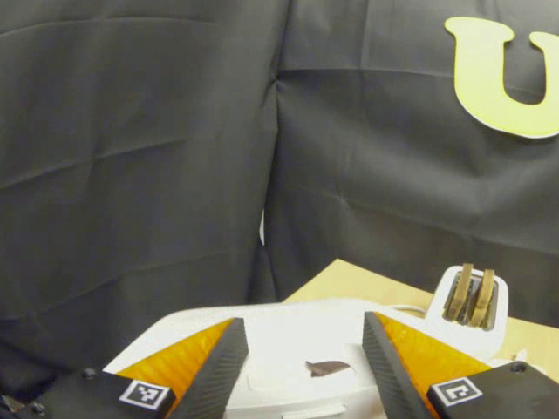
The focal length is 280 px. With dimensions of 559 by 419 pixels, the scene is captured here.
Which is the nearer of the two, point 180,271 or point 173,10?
point 173,10

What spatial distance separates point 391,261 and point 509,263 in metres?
0.330

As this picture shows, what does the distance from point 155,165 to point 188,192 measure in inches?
4.81

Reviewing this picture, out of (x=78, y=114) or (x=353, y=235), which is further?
(x=353, y=235)

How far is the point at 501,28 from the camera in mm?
343

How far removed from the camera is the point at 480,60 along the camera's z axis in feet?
1.370

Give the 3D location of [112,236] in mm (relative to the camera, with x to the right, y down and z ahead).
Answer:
(-441, 83, 639)

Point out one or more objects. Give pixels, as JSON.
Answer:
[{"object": "white rice cooker lid", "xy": [299, 388]}]

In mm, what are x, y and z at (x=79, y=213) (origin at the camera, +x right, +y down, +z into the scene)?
(-500, 17, 565)

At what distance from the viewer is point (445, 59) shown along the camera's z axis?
1.550 feet

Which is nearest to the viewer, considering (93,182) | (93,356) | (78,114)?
(78,114)

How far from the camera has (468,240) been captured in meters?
0.563

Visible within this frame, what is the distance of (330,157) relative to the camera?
724 mm

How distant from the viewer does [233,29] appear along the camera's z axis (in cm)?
59.5

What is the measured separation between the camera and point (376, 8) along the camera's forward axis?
516 millimetres

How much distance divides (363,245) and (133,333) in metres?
0.802

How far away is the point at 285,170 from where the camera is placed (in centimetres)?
82.0

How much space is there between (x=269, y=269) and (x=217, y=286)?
210 millimetres
